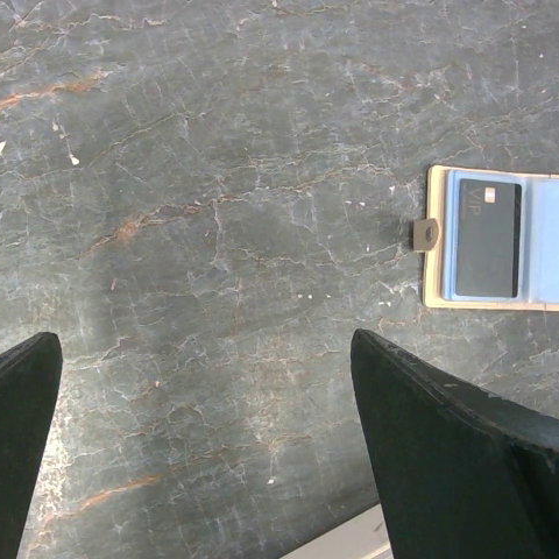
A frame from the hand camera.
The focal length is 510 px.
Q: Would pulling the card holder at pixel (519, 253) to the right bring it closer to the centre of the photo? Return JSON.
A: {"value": "no"}
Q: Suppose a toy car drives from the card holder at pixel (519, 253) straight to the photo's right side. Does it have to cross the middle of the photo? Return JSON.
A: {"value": "no"}
